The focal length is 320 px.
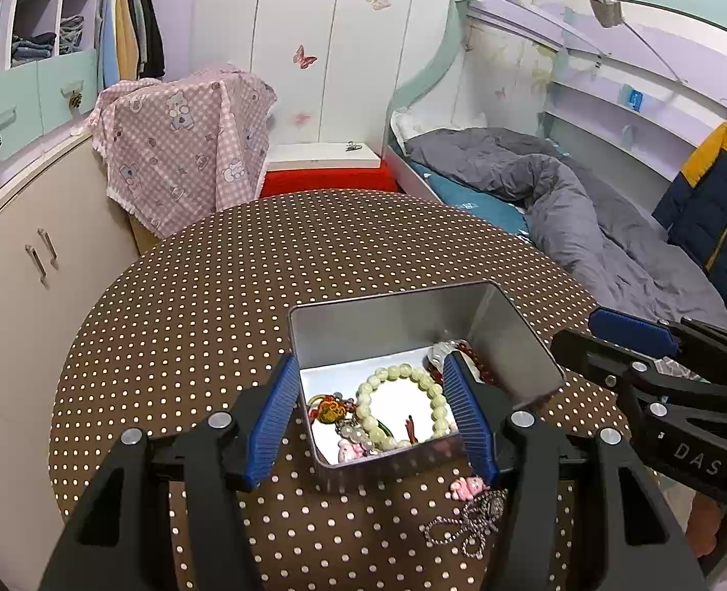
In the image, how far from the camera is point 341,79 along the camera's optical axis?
53.57 inches

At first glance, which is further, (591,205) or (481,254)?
(591,205)

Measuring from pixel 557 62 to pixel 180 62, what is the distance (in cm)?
224.6

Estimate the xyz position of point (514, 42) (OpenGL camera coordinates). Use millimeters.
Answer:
(912, 1516, -1291)

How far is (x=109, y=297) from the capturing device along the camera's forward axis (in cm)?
24.0

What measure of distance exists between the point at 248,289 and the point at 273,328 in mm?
53

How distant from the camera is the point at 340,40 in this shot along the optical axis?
1206 millimetres

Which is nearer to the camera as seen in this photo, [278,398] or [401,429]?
[278,398]

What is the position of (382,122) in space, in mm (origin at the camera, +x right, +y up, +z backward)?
(104, 961, -1583)

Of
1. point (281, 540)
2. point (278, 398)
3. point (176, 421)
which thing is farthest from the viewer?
point (176, 421)

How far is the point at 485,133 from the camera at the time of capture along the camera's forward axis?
55.39 inches

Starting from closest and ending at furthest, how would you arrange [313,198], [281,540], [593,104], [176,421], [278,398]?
[278,398], [281,540], [176,421], [313,198], [593,104]

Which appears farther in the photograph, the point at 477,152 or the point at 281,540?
the point at 477,152

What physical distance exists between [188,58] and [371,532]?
1.770 meters

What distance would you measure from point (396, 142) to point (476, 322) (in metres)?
1.528

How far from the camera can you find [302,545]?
0.132m

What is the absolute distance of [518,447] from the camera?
0.066 metres

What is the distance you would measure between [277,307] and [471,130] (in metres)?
1.587

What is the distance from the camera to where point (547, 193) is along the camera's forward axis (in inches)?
37.38

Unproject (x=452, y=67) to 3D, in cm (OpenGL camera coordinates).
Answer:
(50.0, 127.6, -139.1)

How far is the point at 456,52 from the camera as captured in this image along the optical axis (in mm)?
1309

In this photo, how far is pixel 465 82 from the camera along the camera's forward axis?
57.65 inches

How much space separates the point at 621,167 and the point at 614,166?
51mm
